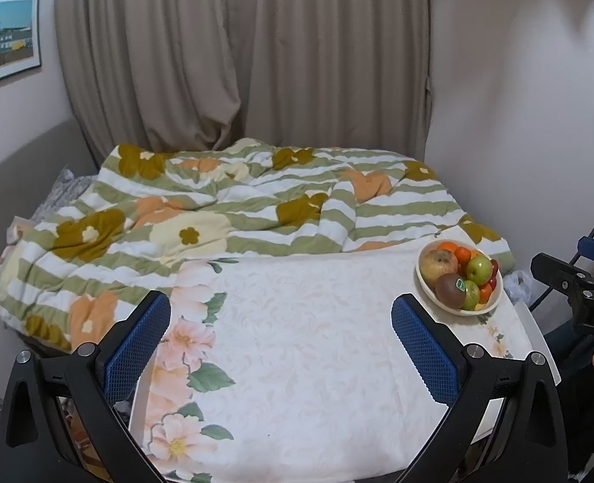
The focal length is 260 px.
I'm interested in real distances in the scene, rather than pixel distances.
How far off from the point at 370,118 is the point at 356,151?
265 millimetres

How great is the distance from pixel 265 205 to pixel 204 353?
2.141ft

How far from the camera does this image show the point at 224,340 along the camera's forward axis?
1.250 ft

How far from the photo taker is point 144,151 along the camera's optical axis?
1.026m

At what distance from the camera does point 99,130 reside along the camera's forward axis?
3.798ft

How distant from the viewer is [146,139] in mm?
1266

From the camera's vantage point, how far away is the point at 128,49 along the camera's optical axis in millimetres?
917

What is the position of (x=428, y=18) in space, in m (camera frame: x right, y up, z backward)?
(0.768, 1.205, -0.928)

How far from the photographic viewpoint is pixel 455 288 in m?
0.358

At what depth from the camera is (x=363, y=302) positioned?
439 millimetres

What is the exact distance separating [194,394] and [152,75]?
1.425 m

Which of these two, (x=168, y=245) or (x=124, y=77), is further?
(x=124, y=77)

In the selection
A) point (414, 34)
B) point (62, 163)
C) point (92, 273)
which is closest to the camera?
point (92, 273)

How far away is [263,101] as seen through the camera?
1.290 metres

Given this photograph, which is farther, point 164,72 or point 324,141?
point 324,141

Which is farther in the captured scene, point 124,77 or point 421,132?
point 421,132

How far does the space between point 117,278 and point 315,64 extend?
1.383 metres

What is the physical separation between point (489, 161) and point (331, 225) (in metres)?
0.800

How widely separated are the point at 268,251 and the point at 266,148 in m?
0.746

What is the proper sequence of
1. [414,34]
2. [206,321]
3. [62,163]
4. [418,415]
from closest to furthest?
[418,415]
[206,321]
[62,163]
[414,34]

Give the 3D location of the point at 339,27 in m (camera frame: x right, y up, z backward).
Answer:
(0.239, 1.095, -1.023)

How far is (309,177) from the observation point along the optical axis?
44.61 inches

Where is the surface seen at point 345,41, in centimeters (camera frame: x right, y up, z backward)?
(27.5, 104.9, -108.8)
